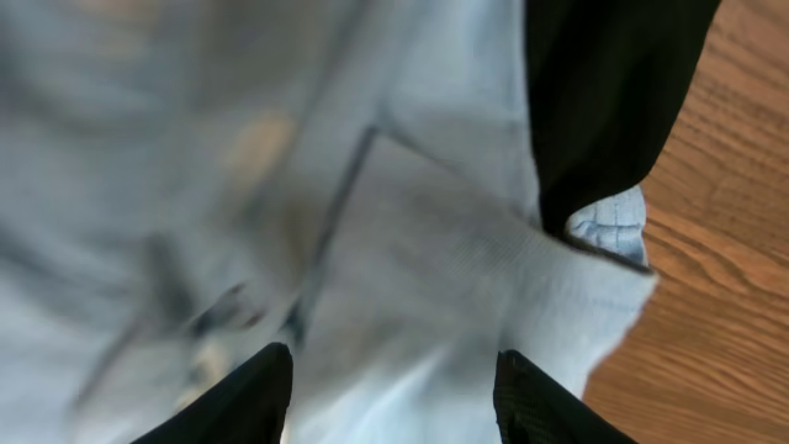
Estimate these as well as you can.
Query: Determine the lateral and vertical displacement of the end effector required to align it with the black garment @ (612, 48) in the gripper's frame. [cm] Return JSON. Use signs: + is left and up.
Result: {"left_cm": -5.6, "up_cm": 6.8}
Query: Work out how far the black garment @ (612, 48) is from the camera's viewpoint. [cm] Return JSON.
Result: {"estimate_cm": 10.1}
